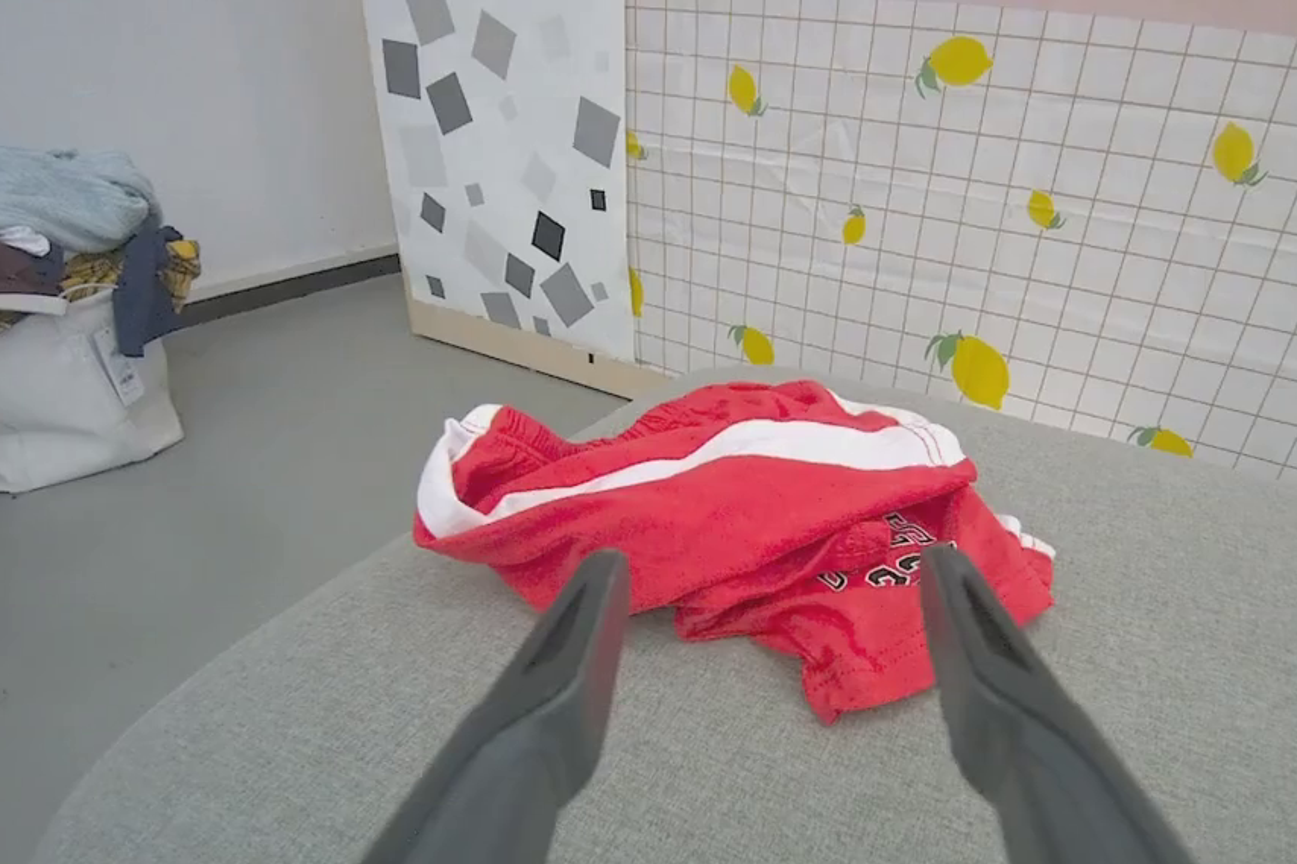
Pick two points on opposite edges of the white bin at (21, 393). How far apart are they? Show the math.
Physical size: about 21.6 cm
Edge pixels: (2, 331), (50, 486)
Size in the image = sqrt((50 - 2)^2 + (486 - 331)^2) = 162 px
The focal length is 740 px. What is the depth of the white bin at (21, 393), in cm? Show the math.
Distance = focal length * physical size / size in the image = 740 * 21.6 / 162 = 98.7 cm
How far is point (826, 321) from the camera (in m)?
1.06
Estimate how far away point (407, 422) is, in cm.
123.4
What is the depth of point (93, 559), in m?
0.91
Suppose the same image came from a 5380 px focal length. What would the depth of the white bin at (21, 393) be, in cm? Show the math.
Distance = focal length * physical size / size in the image = 5380 * 21.6 / 162 = 717.3 cm
